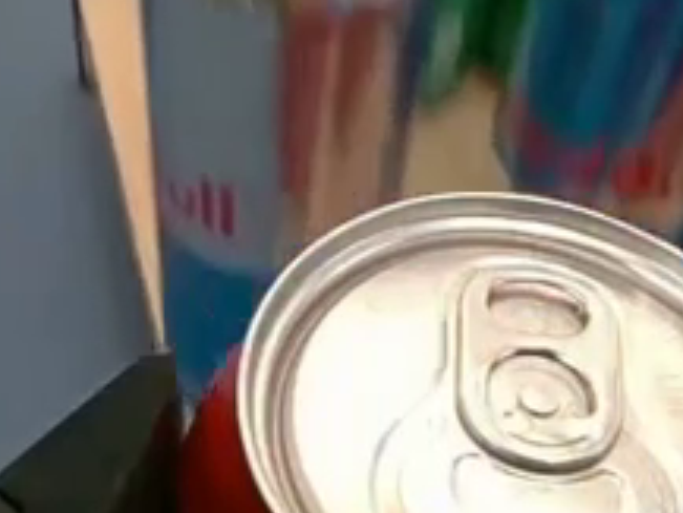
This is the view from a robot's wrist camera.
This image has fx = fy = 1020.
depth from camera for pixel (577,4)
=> 0.197 m.
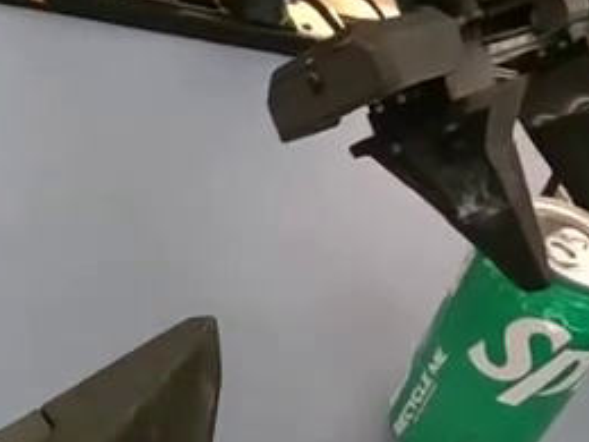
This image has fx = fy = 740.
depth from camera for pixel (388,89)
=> 0.191 m.
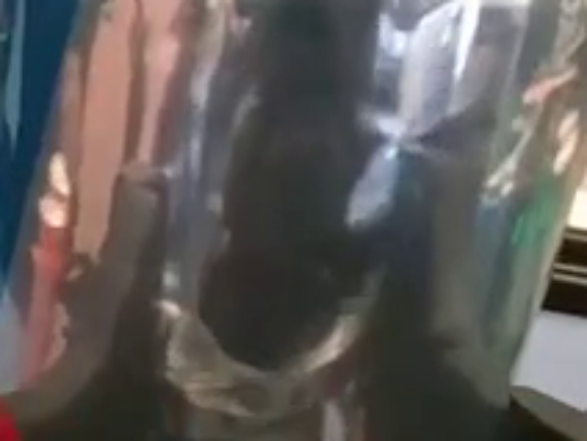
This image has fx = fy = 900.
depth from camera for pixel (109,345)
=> 0.069 m.
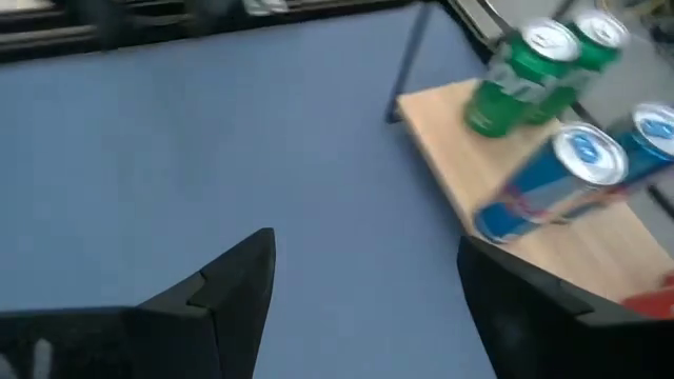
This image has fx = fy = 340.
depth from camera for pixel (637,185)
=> 0.279 m.
